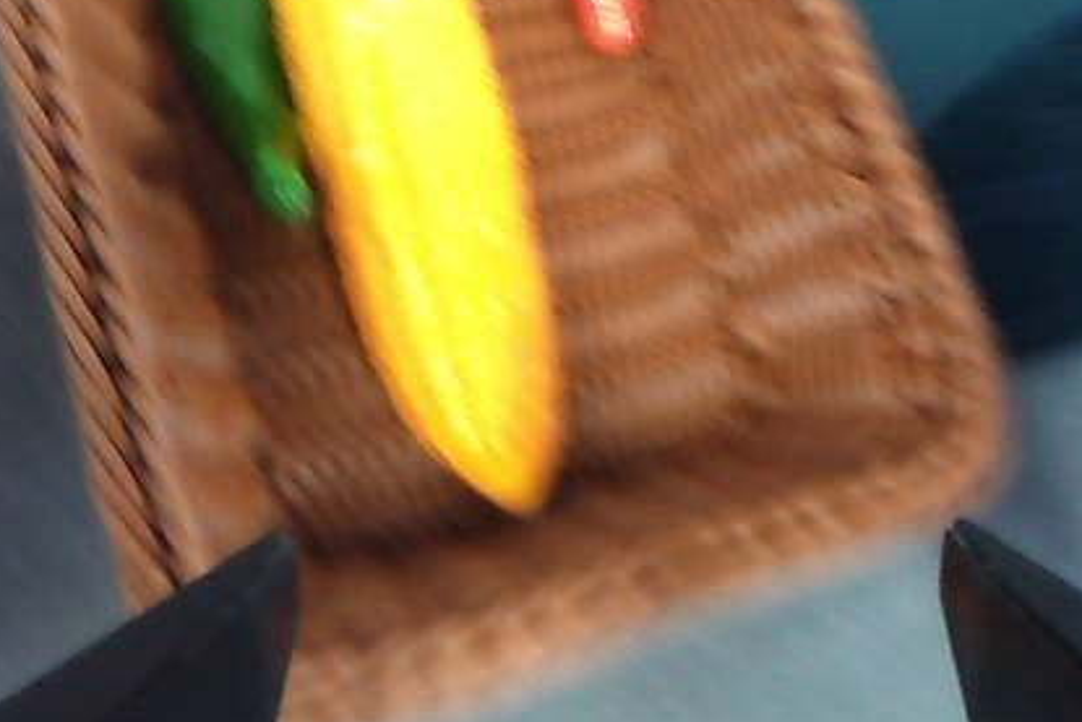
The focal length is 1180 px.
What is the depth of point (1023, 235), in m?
0.385
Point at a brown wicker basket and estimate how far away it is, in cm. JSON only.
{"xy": [780, 366], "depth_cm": 31.9}
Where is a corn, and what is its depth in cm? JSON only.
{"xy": [405, 118], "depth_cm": 26.8}
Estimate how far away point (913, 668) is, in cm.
32.4
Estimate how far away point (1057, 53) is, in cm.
42.1
